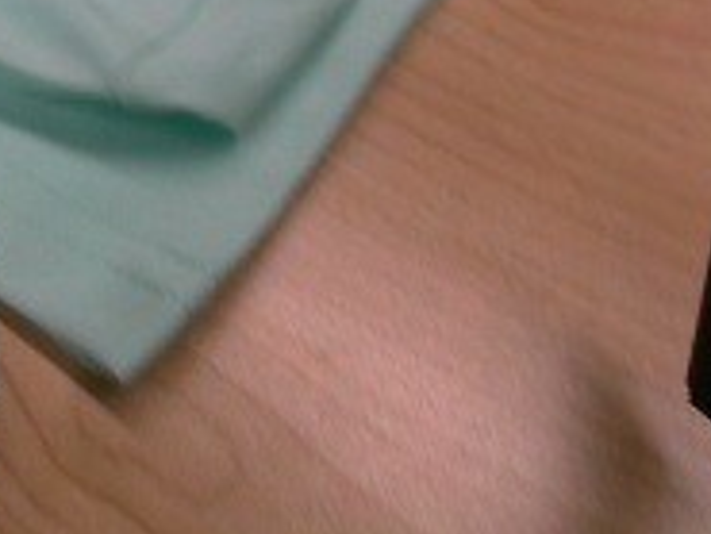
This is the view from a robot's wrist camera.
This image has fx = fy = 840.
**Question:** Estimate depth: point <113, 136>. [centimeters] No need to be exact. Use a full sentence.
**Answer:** Point <113, 136> lies at roughly 13 centimeters from the camera.

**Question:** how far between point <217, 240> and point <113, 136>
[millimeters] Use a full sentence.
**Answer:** The real-world distance between point <217, 240> and point <113, 136> is approximately 25 millimeters.

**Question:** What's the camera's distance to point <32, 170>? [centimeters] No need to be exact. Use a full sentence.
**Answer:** Point <32, 170> sits 12 centimeters from the camera.

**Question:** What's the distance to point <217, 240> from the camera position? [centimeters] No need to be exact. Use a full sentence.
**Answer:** Point <217, 240> lies at roughly 12 centimeters from the camera.

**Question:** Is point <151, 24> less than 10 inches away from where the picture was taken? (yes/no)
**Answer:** Yes

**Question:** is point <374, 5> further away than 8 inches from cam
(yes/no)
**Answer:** No

